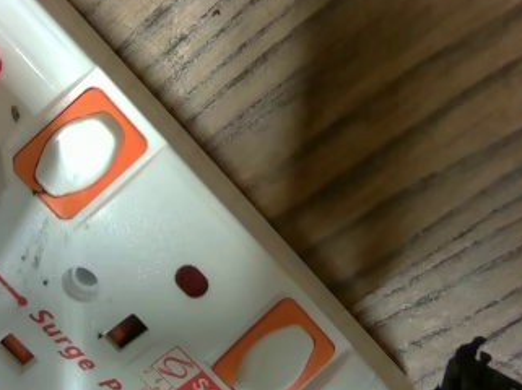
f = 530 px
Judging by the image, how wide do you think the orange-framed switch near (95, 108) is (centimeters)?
2.2cm
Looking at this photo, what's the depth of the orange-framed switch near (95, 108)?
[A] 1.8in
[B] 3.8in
[B] 3.8in
